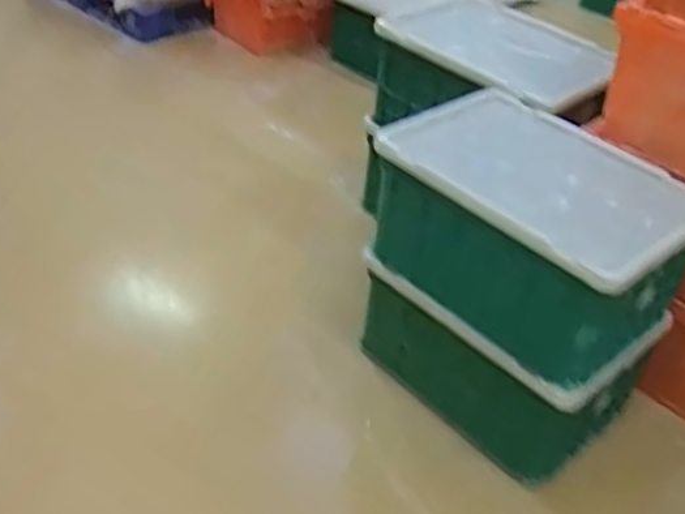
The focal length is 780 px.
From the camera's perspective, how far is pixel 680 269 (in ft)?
5.337

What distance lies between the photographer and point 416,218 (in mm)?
1749

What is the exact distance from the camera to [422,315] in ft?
6.098

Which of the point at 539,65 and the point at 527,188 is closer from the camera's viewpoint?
the point at 527,188

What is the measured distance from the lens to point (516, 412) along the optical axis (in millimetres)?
1726

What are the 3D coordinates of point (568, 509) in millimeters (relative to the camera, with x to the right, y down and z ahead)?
(504, 563, 1739)

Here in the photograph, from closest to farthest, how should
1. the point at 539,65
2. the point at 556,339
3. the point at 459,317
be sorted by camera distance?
the point at 556,339 → the point at 459,317 → the point at 539,65

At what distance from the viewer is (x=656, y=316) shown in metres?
1.727

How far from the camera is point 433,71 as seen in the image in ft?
7.453

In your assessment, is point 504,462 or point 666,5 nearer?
point 666,5

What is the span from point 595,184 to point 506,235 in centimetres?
23.0

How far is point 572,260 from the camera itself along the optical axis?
4.842 ft

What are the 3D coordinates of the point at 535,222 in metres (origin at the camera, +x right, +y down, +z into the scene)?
(0.385, -0.069, 1.551)

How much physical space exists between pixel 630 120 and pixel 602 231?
1.123 feet

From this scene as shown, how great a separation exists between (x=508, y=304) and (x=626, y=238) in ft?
0.933

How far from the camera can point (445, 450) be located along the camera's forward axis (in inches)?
73.09

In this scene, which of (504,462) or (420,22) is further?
(420,22)

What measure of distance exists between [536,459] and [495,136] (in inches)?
28.97

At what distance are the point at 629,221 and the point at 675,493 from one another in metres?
0.678

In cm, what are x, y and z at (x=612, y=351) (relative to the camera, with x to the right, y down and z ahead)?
(57.9, 20.3, 167.2)

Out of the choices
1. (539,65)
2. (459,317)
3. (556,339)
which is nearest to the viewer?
(556,339)

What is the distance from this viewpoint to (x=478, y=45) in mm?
2320

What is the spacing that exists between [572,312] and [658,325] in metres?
0.366
